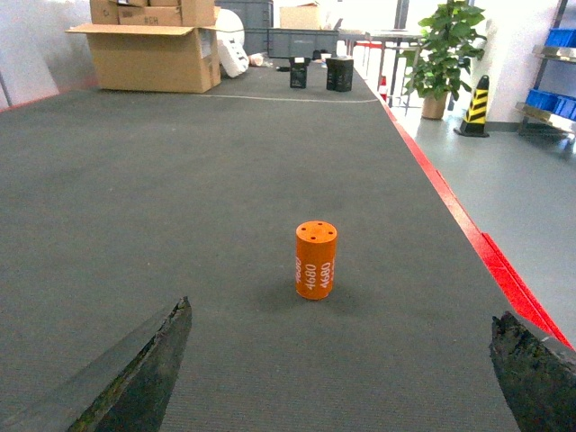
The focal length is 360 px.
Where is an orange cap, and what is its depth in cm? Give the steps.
Pixel: (316, 259)
Edges: (316, 220), (316, 300)
Size in the image = 300 - 220 = 80 px
Physical size ~ 8.9 cm
Depth = focal length * physical size / size in the image = 360 * 8.9 / 80 = 40.0 cm
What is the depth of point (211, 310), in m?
0.385
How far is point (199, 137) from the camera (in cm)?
94.7
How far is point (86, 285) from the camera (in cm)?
41.7
